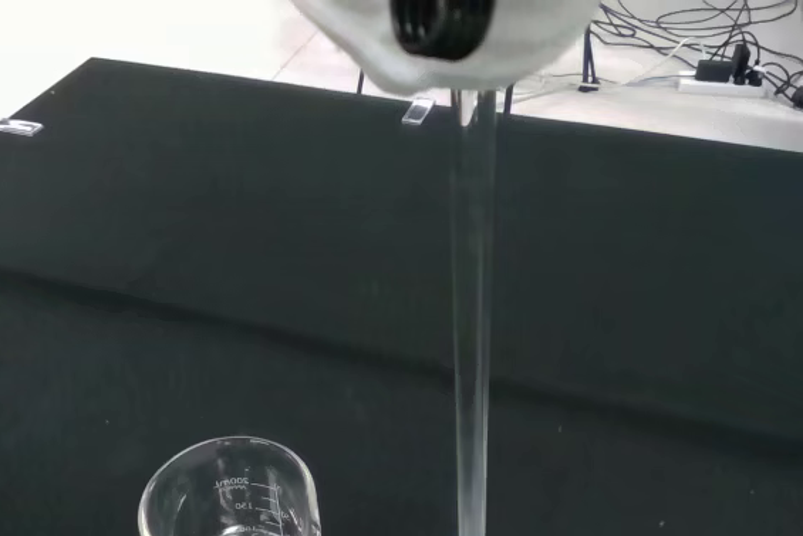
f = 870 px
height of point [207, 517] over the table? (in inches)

~2.3 inches

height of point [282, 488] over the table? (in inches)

~3.0 inches

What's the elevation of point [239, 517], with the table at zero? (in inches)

~2.0 inches

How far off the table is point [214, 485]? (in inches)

~2.9 inches

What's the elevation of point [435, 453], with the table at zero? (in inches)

~0.0 inches

